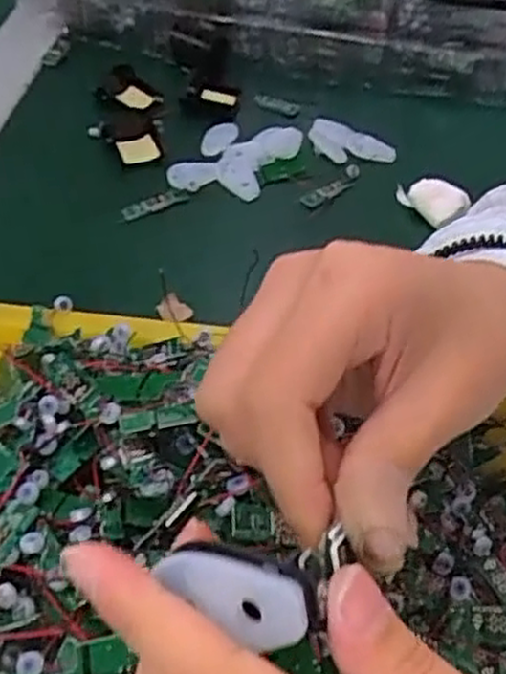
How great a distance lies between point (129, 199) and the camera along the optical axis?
50.5 cm

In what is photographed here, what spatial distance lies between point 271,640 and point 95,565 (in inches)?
1.49

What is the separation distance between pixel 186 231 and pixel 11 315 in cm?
14.6

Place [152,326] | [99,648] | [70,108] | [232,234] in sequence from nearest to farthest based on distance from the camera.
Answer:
[99,648] → [152,326] → [232,234] → [70,108]

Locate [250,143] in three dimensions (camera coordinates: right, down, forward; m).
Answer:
(-0.001, -0.134, 0.549)

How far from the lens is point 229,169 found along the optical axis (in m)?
0.53

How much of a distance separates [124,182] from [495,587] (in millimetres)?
354

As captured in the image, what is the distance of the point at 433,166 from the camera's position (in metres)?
0.62

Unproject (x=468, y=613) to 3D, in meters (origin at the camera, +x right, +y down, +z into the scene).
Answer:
(0.079, 0.101, 0.269)

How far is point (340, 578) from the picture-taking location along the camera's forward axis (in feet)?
0.50

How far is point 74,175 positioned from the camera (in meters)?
0.52

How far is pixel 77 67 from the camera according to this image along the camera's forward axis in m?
0.61

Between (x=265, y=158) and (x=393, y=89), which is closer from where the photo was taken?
(x=265, y=158)

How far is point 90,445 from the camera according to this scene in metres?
0.32

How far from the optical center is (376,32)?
2.005ft

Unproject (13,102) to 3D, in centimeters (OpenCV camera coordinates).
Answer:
(-17.6, -17.2, 59.1)

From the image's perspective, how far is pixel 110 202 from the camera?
50.4cm

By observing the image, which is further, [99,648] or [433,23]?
[433,23]

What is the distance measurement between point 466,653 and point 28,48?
1.791 ft

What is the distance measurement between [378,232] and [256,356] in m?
0.35

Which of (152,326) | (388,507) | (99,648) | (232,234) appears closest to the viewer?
(388,507)

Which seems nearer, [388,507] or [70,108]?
[388,507]

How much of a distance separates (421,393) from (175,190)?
353 mm
